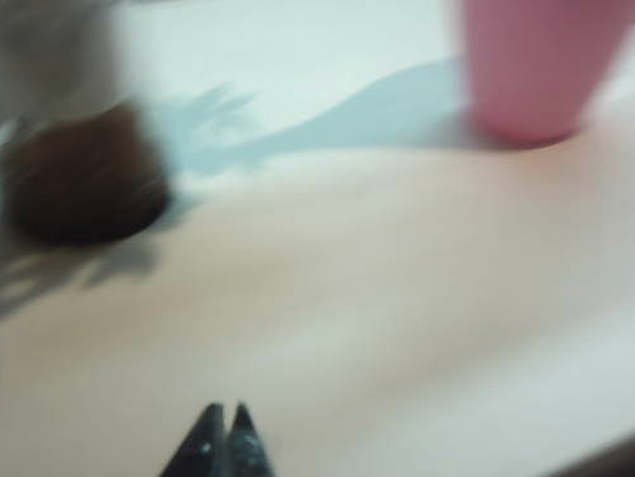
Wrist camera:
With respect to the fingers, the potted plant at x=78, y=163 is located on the left.
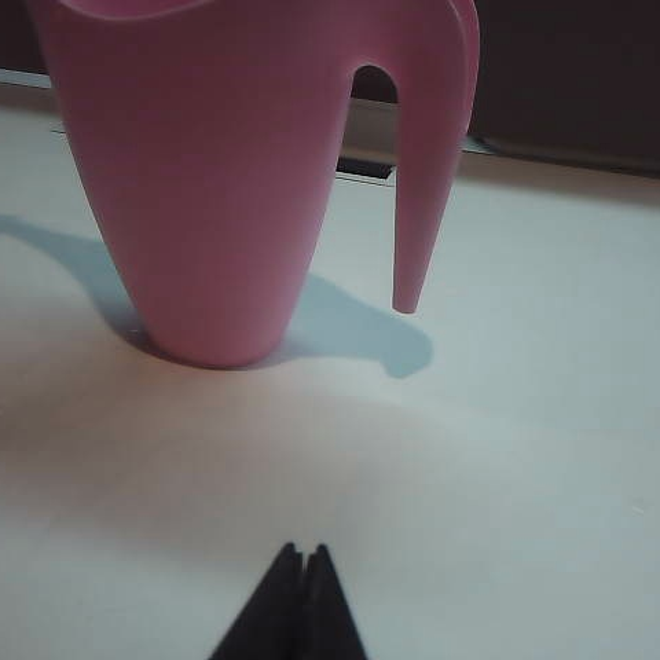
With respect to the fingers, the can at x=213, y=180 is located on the left.
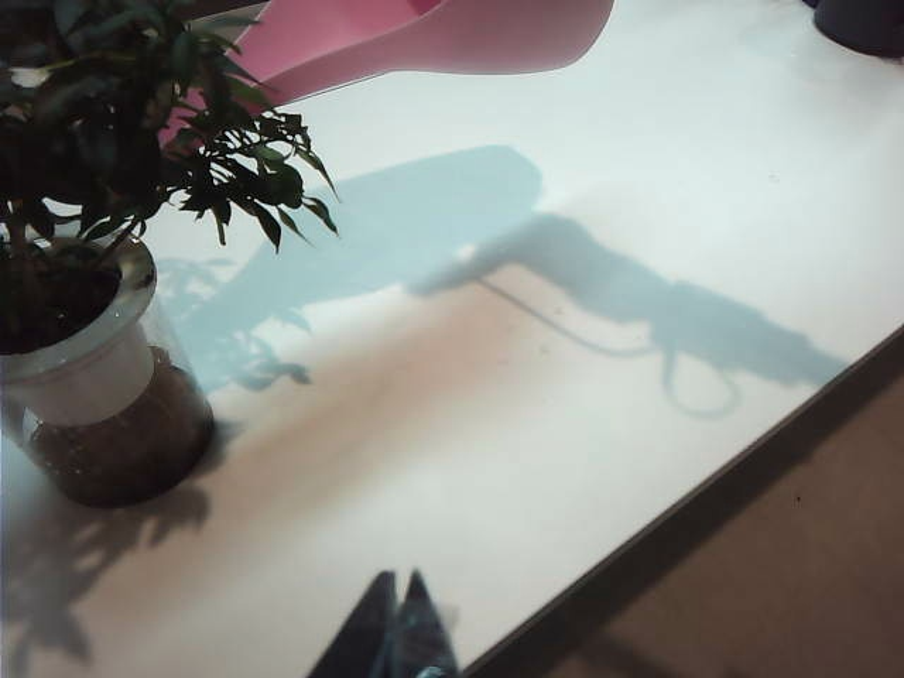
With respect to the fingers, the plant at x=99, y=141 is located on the left.
